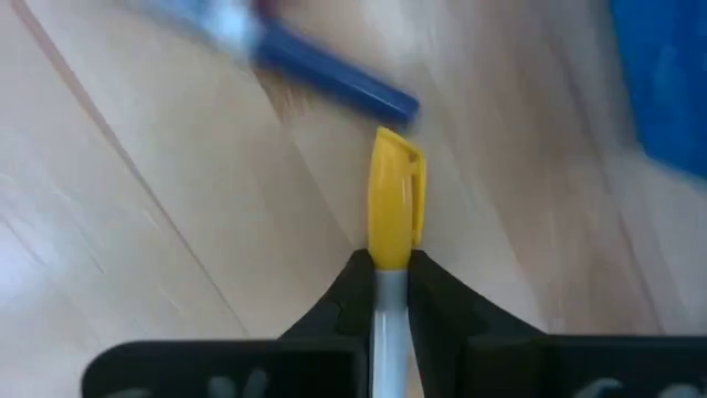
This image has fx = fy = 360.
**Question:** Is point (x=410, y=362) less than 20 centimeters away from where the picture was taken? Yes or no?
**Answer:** Yes

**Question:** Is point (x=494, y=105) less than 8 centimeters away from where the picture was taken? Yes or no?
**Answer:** No

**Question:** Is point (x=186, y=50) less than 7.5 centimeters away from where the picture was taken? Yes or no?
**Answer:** No

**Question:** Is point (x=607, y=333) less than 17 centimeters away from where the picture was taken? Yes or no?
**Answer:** Yes

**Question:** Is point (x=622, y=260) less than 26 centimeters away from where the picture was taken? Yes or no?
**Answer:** Yes

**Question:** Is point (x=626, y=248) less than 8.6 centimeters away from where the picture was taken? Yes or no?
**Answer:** No

